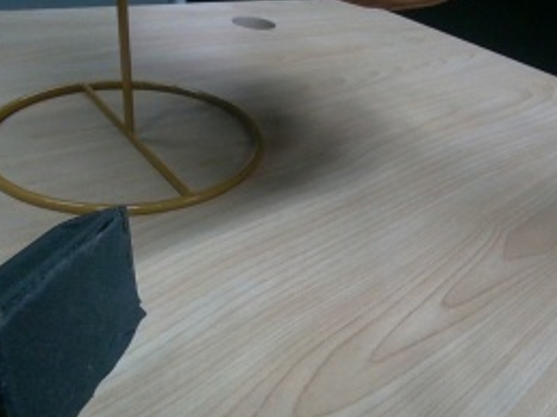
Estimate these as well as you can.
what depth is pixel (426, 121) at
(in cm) 37.3 centimeters
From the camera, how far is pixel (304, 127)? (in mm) 335 millimeters
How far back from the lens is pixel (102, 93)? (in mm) 337 millimeters
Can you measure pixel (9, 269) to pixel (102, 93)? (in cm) 29.6 centimeters
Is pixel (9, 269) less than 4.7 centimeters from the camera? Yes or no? no
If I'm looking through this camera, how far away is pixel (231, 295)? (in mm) 196 millimeters
